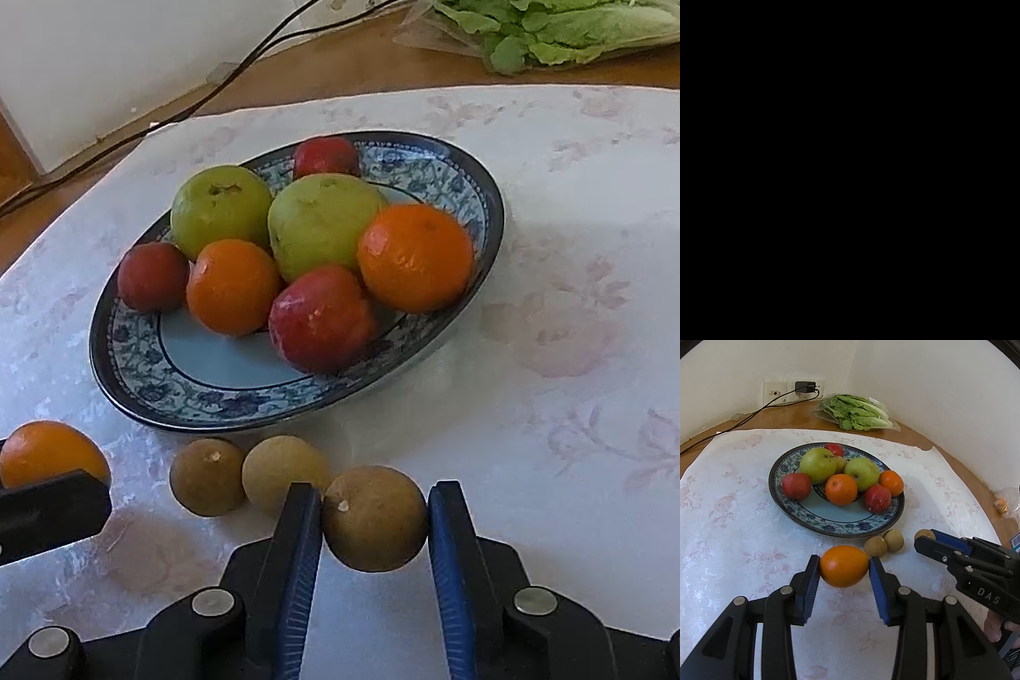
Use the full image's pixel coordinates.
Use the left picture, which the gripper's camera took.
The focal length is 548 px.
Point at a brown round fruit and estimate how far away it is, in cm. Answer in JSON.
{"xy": [374, 518], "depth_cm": 11.2}
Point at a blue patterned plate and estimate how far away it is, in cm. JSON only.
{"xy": [207, 397], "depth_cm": 18.3}
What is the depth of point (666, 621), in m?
0.106
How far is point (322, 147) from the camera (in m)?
0.229
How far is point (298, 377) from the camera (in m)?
0.180
